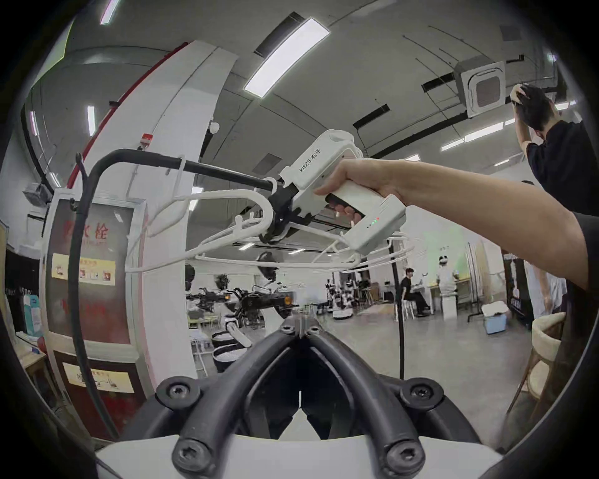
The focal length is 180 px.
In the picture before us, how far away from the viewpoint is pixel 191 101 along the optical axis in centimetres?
122.8

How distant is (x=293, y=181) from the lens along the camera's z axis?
26.7 centimetres

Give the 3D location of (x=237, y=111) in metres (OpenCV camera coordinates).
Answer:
(-1.098, -2.290, 2.498)

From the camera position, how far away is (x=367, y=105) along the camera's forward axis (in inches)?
96.49

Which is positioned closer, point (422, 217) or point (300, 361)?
point (300, 361)

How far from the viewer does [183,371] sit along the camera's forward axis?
73.7 centimetres

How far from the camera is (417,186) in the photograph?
0.166m

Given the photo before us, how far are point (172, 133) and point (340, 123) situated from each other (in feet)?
9.736

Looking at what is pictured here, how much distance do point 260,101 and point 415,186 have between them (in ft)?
10.685

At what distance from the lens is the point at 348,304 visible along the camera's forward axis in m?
5.093

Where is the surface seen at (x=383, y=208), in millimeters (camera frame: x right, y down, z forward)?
(95, -37, 185)

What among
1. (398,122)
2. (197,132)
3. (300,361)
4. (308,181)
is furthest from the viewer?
(398,122)

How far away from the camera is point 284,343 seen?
7.9 cm

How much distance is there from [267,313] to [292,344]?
1.352 metres

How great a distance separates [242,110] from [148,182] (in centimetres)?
249.2

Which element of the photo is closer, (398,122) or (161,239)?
(161,239)

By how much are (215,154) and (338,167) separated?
415.5 cm

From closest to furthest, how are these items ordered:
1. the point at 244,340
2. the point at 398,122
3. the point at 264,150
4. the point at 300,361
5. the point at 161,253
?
1. the point at 300,361
2. the point at 161,253
3. the point at 244,340
4. the point at 398,122
5. the point at 264,150

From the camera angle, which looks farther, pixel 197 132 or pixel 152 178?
pixel 197 132

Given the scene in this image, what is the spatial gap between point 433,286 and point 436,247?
918 millimetres

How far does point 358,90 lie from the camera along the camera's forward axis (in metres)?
2.174

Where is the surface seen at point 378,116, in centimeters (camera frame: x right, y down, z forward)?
(151.6, -237.8, 263.4)

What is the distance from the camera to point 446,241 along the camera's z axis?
3208 millimetres
